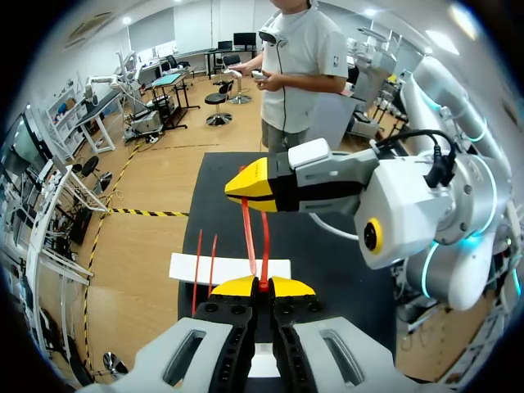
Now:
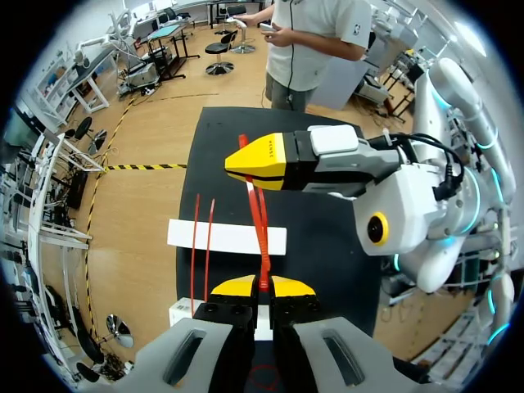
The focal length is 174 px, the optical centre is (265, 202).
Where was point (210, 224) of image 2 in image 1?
[212, 258]
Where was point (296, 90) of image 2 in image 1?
[290, 132]
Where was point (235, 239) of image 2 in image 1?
[238, 272]
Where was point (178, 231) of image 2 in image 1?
[180, 264]
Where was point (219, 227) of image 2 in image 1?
[221, 260]
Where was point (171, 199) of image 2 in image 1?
[174, 246]
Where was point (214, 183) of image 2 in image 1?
[216, 223]
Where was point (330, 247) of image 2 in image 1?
[337, 278]
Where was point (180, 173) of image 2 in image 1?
[183, 221]
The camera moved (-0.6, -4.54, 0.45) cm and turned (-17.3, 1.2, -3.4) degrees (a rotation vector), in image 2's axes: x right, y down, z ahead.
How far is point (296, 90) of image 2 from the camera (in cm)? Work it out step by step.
Match in image 1: (290, 132)
Lens distortion: too large to triangulate
Depth ≈ 64.8 cm
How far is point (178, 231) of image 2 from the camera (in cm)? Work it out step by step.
Match in image 1: (180, 264)
Lens distortion: too large to triangulate
Depth ≈ 36.3 cm
